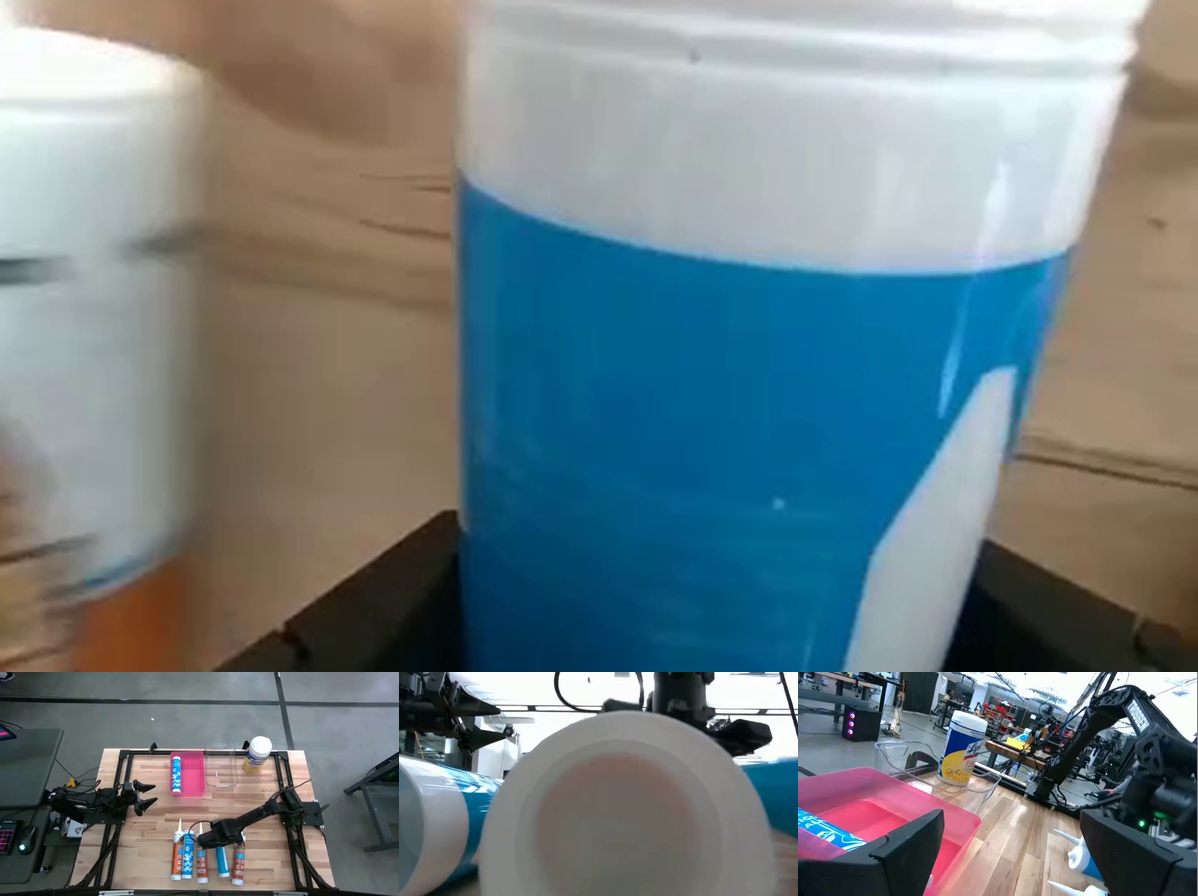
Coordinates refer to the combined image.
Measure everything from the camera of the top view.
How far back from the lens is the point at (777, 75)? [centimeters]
Approx. 5.5 cm

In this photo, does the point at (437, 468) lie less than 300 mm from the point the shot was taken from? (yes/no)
Yes

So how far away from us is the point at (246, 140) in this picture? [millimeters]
Approx. 125 mm

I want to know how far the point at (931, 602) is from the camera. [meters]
Approx. 0.073 m

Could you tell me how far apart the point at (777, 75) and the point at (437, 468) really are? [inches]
Approx. 3.9 in

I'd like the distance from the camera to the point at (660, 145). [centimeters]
Approx. 5.8 cm

